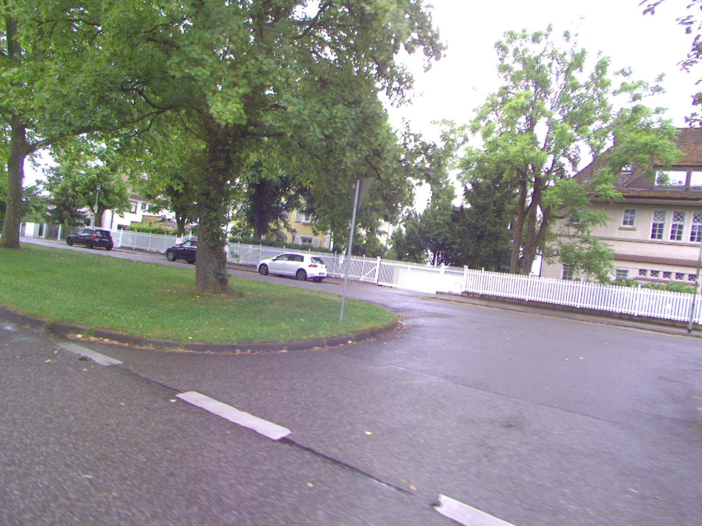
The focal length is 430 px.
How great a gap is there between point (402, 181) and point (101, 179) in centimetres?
3911

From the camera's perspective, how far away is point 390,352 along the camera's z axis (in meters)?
7.60

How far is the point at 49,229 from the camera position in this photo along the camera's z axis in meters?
45.0

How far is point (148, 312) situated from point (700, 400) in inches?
377

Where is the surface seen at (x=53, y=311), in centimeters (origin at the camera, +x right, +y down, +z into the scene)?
(-522, 83, 760)

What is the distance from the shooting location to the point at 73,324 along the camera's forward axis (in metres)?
7.23

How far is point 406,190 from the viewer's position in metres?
10.7

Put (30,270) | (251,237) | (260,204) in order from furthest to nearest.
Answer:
(251,237)
(260,204)
(30,270)

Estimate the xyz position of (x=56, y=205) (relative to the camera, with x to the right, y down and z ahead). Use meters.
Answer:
(-31.33, -5.88, 46.41)

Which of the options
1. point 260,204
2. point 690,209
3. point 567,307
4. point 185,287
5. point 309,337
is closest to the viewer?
point 309,337

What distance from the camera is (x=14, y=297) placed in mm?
8786

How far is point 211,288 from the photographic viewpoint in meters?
10.9

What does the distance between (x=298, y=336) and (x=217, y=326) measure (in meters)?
1.49

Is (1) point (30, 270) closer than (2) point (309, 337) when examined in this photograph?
No

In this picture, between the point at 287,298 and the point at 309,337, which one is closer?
the point at 309,337

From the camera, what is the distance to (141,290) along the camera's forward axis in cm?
1082

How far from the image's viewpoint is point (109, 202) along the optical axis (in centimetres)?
4134

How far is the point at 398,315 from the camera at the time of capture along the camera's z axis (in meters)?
12.9

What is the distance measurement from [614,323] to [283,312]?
1497 cm

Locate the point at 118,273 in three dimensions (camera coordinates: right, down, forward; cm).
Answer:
(-748, 34, 1398)

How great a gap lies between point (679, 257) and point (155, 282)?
91.8 ft

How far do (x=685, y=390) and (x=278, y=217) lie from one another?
1237 inches

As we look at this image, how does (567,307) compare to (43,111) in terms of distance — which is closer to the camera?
(43,111)
